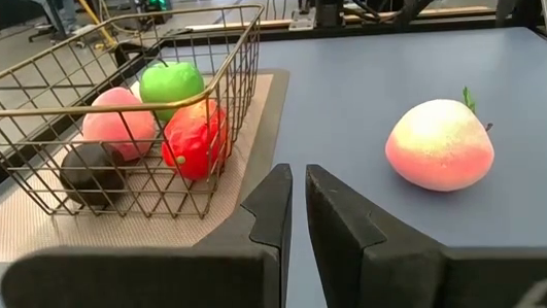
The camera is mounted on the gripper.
Of the green apple and the small dark round fruit @ (94, 154), the object with the larger distance to the gripper's fingertips is the green apple.
Since the green apple won't move, the peach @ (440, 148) must go to the left in the image to meet it.
toward the peach, the camera-relative depth direction for the green apple: closer
the on-screen vertical direction for getting the green apple to the peach is down
